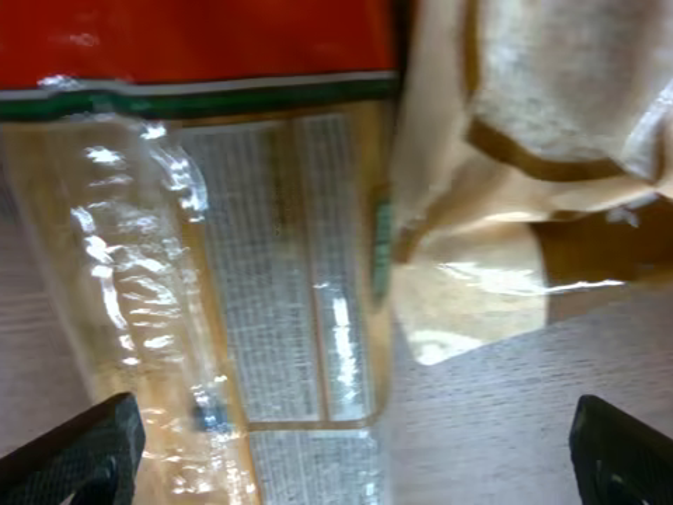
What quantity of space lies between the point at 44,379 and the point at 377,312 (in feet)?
0.365

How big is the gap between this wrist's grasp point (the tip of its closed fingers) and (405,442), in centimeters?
8.4

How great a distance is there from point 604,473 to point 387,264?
0.062m

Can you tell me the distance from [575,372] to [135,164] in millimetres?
156

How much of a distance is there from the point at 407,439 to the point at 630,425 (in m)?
0.103

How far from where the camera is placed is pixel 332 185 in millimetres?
89

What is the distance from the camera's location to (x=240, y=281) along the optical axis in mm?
95

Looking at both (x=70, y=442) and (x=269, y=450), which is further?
(x=269, y=450)

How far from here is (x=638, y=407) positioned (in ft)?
0.552

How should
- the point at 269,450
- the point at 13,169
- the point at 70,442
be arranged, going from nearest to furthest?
1. the point at 70,442
2. the point at 13,169
3. the point at 269,450

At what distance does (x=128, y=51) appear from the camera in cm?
7.6

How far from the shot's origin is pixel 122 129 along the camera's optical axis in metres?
0.082

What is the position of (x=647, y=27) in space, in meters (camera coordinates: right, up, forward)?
(0.061, 0.044, 0.085)

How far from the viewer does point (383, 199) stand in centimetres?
10.2

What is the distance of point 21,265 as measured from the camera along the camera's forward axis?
131 millimetres

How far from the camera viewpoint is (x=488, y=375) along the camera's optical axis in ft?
0.516

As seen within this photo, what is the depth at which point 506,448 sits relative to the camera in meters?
0.172

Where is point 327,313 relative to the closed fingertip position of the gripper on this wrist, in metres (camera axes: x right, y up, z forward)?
(-0.006, 0.021, 0.006)

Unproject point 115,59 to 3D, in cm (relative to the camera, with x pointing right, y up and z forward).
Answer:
(-3.6, 3.2, 7.6)

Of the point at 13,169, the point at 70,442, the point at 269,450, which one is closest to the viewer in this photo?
the point at 70,442

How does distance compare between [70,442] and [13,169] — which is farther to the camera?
[13,169]

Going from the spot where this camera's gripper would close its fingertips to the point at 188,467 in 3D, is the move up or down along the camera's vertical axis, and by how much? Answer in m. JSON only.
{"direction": "down", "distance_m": 0.023}

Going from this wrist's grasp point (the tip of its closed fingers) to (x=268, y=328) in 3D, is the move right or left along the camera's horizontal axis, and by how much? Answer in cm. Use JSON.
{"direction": "left", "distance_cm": 1.9}

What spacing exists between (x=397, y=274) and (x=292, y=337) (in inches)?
1.55

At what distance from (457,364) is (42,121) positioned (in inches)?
5.26

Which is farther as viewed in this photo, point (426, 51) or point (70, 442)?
point (426, 51)

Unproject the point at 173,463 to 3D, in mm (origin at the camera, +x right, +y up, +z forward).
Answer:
(-43, -56, 123)
